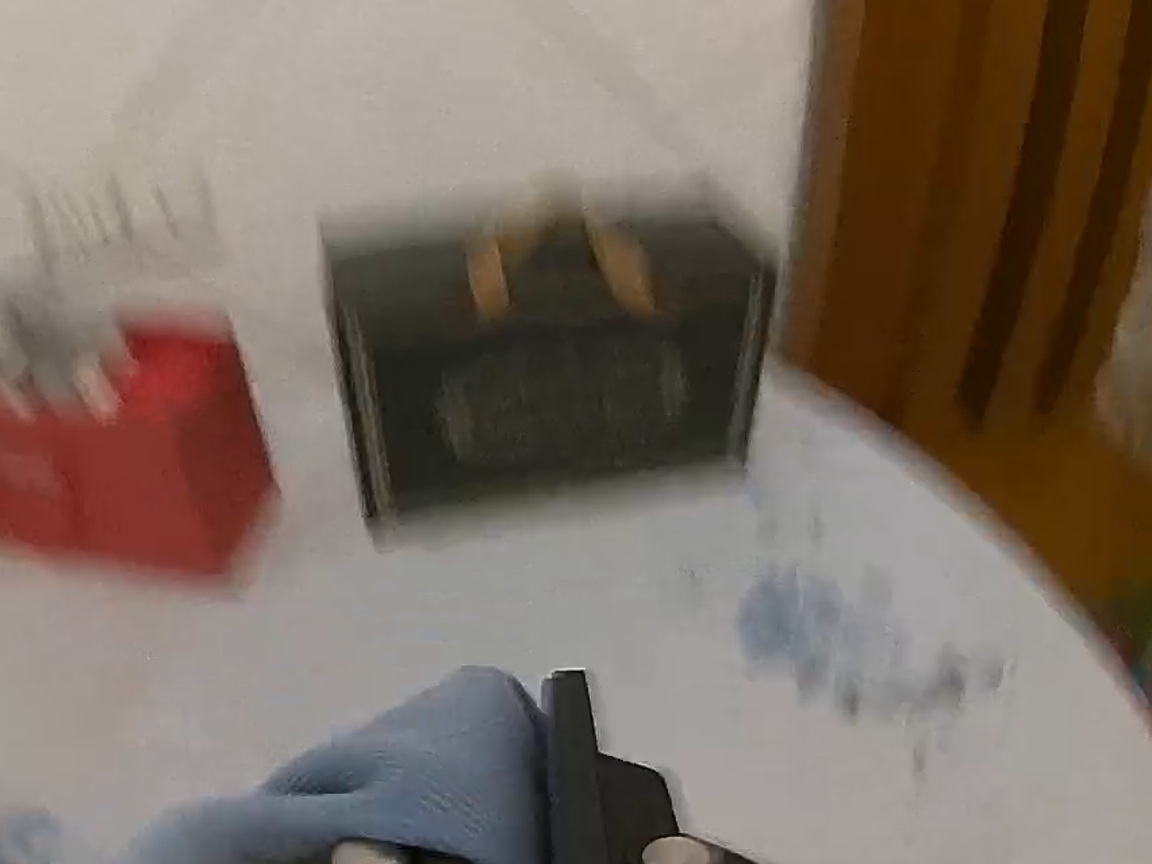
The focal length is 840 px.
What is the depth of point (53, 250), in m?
0.685
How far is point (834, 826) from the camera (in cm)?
39.0
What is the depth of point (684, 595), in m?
0.518
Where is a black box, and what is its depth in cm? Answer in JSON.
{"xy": [555, 373], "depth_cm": 51.3}
